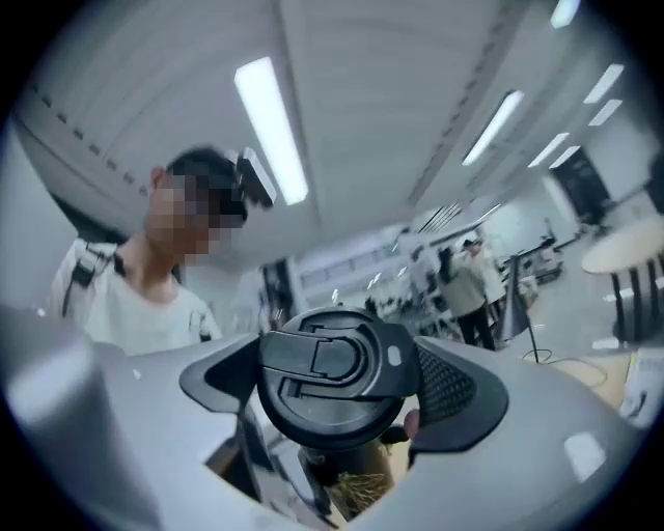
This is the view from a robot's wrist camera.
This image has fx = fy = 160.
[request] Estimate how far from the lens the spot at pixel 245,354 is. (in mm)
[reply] 67 millimetres
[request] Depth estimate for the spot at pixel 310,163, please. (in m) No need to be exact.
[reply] 1.35 metres
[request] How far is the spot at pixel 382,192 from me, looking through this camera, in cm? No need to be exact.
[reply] 247 centimetres
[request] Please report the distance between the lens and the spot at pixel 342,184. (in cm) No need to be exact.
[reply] 203 centimetres
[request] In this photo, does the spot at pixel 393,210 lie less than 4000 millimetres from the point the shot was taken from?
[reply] yep
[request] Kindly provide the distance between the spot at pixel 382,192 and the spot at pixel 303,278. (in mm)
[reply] 3959 millimetres
